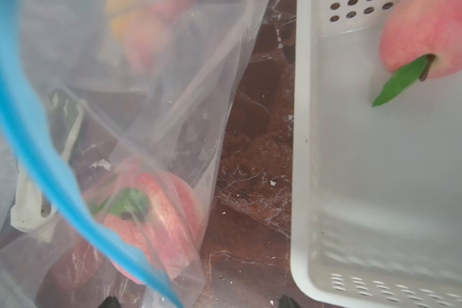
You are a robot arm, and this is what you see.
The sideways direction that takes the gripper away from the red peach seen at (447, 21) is left.
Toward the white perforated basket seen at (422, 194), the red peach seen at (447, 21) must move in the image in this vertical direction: down.
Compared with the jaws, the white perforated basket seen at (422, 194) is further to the right in the image.
